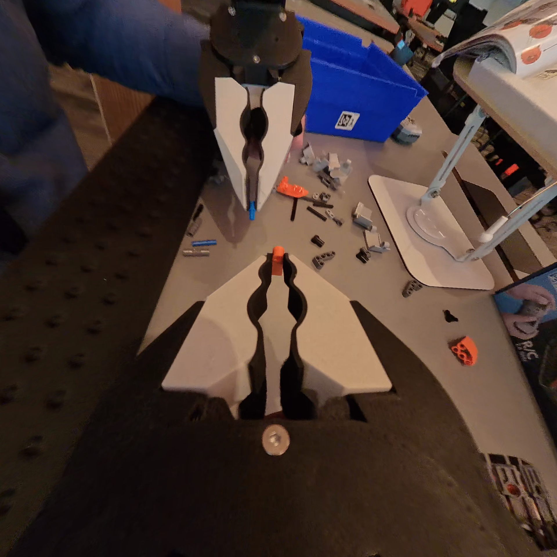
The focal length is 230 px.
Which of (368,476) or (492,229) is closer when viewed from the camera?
(368,476)

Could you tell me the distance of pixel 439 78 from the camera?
2008mm

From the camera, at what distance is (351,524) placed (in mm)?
39

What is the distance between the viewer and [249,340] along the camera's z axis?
0.08 metres

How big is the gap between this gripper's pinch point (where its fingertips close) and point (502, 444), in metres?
0.29

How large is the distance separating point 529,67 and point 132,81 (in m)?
0.44

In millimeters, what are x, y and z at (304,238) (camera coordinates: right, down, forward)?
(33, -49, 291)

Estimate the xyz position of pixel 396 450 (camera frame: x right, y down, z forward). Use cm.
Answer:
(2.4, 3.5, 4.8)

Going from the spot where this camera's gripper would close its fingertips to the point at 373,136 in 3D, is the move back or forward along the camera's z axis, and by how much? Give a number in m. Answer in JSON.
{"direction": "forward", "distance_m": 0.337}

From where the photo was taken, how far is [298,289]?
101 millimetres

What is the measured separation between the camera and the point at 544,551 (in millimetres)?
108

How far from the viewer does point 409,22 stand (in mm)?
3237

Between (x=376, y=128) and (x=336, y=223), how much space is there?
0.978 feet

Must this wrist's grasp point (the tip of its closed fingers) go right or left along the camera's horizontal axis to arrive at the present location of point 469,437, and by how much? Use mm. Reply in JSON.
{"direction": "right", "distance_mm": 44}

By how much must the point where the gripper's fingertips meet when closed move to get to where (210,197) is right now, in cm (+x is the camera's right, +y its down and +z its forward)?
(-8.2, -8.2, 12.6)

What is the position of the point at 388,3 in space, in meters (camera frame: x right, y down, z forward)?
(1.511, -3.781, 3.207)

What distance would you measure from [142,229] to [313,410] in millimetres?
212

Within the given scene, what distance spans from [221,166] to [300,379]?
313 millimetres

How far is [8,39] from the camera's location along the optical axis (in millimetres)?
162

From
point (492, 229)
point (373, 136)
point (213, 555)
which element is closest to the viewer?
point (213, 555)

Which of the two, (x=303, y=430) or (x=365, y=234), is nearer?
(x=303, y=430)

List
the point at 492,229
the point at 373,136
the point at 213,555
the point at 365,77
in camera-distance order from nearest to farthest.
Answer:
the point at 213,555, the point at 492,229, the point at 365,77, the point at 373,136

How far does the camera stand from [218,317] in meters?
0.09

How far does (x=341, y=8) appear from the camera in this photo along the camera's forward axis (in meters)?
1.34

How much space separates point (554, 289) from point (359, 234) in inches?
9.12

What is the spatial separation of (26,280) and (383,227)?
1.288 feet

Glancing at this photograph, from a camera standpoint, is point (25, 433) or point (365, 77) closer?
point (25, 433)
